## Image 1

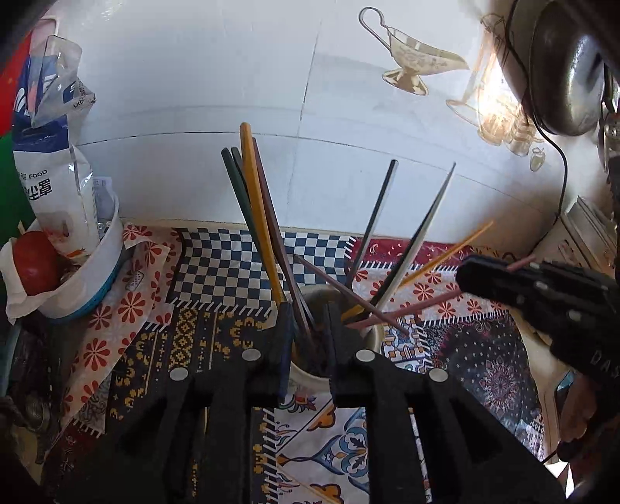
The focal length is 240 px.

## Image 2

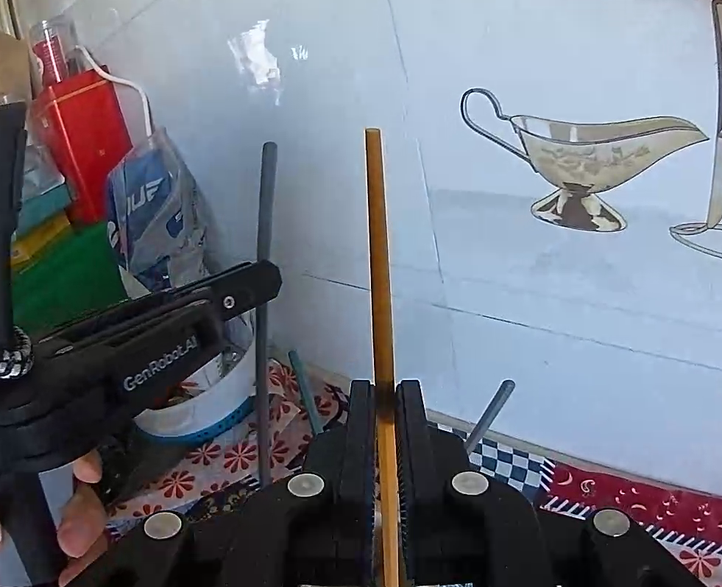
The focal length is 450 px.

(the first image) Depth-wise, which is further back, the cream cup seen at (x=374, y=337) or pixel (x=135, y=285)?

Pixel (x=135, y=285) is deeper.

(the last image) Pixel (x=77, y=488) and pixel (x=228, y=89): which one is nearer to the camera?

Going with pixel (x=77, y=488).

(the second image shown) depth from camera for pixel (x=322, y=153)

Around 32.4 centimetres.

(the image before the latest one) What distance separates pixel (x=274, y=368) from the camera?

Around 7.4 centimetres.

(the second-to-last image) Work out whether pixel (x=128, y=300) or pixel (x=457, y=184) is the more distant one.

Pixel (x=457, y=184), by depth.

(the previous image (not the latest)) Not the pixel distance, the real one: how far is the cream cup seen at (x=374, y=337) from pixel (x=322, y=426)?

Roughly 11.8 centimetres.

